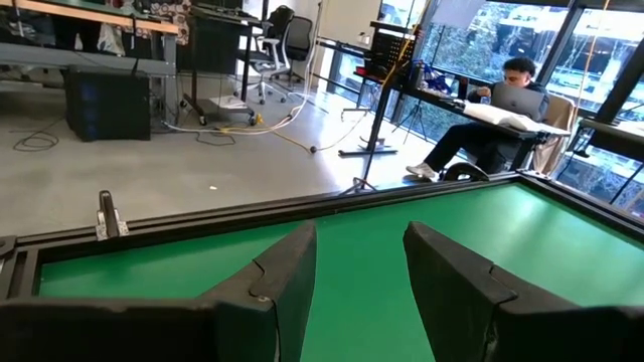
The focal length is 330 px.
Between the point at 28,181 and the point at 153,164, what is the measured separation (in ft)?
2.058

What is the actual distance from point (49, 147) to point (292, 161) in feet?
5.257

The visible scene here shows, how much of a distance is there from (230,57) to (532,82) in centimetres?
258.4

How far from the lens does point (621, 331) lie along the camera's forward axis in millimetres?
34

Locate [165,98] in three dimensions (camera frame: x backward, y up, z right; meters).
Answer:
(-2.626, 0.700, -1.293)

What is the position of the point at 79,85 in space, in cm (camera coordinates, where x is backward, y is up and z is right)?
(-206.3, 63.0, -156.9)

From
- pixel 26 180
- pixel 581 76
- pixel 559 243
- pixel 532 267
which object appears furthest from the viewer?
pixel 581 76

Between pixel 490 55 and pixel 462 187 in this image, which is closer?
pixel 462 187

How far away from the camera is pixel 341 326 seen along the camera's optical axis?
28.4 centimetres

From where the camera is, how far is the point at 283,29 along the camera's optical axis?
3583mm

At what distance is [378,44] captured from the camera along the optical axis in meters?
2.418

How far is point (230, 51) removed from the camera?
3.133 m

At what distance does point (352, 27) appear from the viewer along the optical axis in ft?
12.964

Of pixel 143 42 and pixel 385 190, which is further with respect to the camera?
pixel 143 42

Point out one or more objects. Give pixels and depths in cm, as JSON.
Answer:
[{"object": "person", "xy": [482, 136], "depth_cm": 238.3}, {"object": "laptop", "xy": [520, 100], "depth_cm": 204.2}]

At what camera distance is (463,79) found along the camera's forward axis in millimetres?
2396

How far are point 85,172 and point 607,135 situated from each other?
2.425m

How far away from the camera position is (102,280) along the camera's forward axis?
270 millimetres
